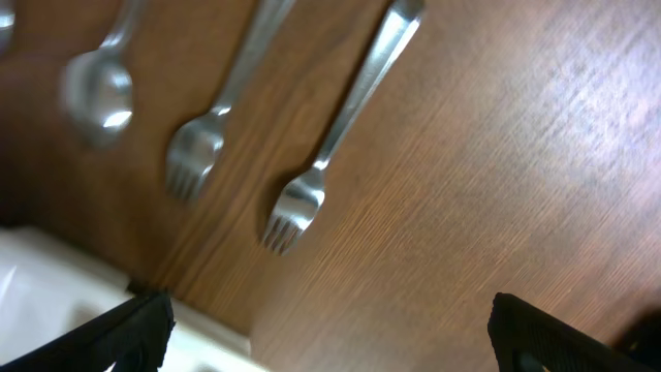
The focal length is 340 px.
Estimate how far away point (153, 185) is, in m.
0.23
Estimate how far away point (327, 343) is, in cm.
26.4
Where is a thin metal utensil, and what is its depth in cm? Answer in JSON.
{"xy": [300, 202], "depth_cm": 23.1}
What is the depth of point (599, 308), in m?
0.25
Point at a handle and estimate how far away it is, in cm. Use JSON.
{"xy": [400, 24], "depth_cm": 20.1}
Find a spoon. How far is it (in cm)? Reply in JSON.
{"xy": [97, 84], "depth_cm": 21.1}
